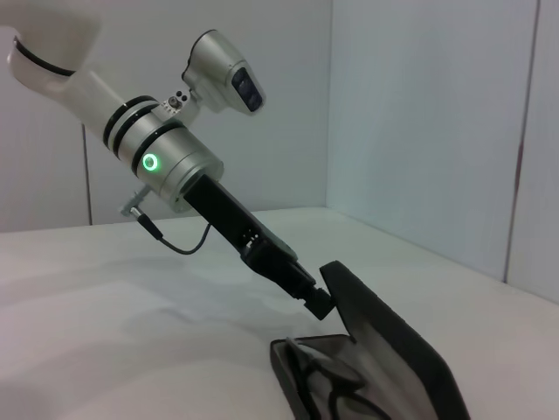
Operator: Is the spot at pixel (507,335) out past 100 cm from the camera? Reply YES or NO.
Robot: NO.
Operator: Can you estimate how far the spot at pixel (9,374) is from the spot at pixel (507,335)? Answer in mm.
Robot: 429 mm.
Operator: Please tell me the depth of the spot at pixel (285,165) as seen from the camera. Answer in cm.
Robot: 94.6 cm.
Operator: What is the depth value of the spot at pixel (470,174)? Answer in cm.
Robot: 65.3 cm.
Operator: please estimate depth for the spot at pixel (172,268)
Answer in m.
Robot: 0.641 m.
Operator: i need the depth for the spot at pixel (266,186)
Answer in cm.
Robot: 94.3 cm.
